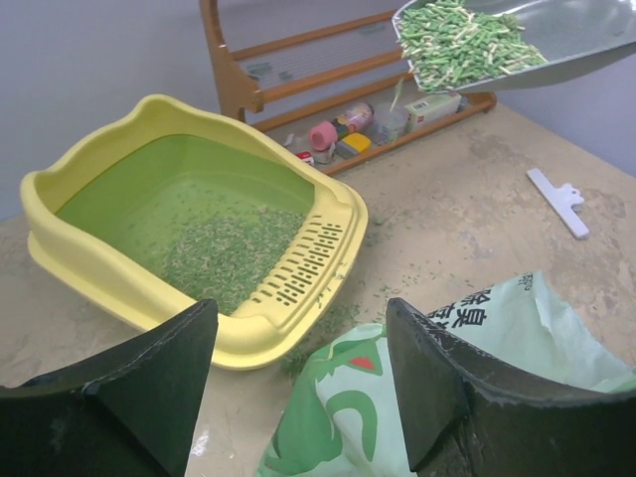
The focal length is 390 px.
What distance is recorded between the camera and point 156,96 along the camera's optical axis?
1.624 ft

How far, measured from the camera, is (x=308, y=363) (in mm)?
345

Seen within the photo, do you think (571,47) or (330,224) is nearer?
(571,47)

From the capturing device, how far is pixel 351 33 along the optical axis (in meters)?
0.66

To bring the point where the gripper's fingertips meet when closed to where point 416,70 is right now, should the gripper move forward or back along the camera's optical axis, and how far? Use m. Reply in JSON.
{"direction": "forward", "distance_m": 0.038}

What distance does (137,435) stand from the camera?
0.08 metres

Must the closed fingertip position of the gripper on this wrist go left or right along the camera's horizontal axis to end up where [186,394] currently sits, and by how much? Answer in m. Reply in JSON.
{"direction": "left", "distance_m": 0.031}

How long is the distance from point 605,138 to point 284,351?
0.71 meters

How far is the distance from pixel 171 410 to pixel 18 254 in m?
0.58

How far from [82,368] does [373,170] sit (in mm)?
611

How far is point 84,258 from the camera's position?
37.4 cm

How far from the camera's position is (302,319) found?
0.38 metres

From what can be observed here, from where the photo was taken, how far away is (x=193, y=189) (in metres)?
0.61

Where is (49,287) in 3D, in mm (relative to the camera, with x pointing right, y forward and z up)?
(-360, 502, -60)

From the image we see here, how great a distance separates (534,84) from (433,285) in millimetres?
357

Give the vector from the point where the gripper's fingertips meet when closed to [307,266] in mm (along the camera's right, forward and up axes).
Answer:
(-8, 268, -2)

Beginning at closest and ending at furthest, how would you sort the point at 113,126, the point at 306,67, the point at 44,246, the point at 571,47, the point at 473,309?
the point at 571,47, the point at 473,309, the point at 44,246, the point at 113,126, the point at 306,67

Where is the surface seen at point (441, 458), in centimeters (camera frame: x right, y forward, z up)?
(2.6, 8.3, -4.7)

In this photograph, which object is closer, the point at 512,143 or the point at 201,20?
the point at 201,20

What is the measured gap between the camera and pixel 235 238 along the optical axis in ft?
1.79

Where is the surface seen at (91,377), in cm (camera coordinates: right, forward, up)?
(-4.4, 7.3, -2.6)

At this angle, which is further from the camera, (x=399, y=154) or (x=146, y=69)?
(x=399, y=154)

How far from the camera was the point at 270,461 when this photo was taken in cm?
34.5

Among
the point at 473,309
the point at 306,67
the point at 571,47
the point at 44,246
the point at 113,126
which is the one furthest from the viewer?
the point at 306,67

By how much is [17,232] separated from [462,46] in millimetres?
645

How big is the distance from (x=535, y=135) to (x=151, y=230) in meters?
0.70

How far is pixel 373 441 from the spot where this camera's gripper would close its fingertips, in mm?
144
